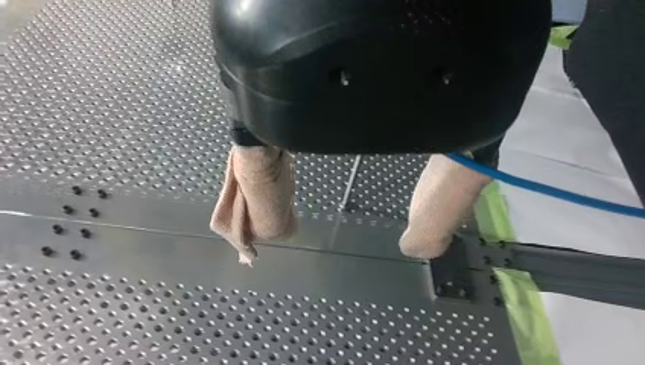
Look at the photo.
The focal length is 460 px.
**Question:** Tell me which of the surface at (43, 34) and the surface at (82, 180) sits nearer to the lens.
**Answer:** The surface at (82, 180)

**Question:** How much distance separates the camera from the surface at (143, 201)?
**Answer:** 58.1 centimeters

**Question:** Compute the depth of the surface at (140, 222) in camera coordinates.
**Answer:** 55.9 centimeters

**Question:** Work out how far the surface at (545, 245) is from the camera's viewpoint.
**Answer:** 65.9 centimeters

